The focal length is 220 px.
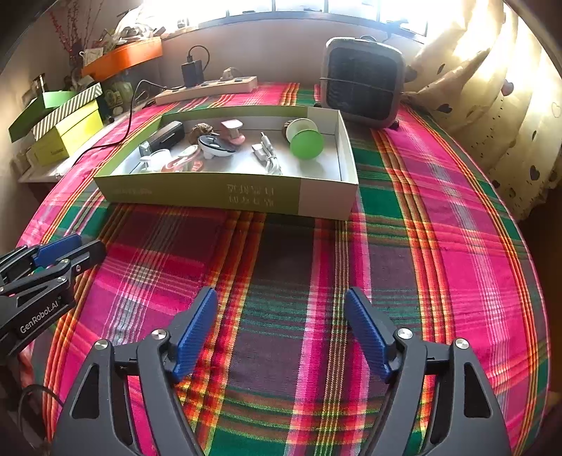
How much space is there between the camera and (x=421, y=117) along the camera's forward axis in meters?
0.35

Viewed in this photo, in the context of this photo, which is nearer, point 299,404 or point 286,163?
point 299,404

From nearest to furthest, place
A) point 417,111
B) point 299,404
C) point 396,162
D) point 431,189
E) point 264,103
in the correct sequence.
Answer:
point 299,404 < point 431,189 < point 396,162 < point 264,103 < point 417,111

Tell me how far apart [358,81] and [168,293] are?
31.7cm

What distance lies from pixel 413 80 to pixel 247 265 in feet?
1.86

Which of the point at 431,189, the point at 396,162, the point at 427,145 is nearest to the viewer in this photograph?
the point at 431,189

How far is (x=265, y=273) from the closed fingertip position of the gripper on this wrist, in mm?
16

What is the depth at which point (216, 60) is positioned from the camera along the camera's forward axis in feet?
1.51

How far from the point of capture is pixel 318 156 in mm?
208

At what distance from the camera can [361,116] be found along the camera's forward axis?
0.26 m

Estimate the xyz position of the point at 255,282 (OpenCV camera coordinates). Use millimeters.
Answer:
(-15, 28, 129)

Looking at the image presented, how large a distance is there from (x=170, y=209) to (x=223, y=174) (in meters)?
0.07

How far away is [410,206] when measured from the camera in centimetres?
16.9

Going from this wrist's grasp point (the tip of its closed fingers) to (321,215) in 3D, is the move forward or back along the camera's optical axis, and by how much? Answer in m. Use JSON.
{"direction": "forward", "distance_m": 0.026}

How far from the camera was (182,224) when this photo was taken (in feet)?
0.52

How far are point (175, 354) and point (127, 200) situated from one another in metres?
0.17

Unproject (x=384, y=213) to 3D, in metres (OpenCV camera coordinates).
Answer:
(0.086, -0.018, 0.163)

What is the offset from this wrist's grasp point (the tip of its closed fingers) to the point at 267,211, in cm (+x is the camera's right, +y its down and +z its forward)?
(-1.0, -5.4, 3.0)

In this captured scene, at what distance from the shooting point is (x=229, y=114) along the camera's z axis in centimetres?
23.5

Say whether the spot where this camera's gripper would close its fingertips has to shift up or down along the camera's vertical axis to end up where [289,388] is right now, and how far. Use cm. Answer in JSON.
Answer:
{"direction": "down", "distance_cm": 4.2}

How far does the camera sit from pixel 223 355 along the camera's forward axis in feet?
0.33

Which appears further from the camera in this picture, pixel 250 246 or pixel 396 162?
pixel 396 162

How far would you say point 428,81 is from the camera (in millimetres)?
324

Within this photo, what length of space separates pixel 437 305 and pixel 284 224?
125 mm

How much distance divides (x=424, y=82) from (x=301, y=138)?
0.46 metres

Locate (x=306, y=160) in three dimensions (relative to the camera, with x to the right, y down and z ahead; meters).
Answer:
(0.027, -0.075, 0.204)

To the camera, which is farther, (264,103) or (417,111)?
(417,111)
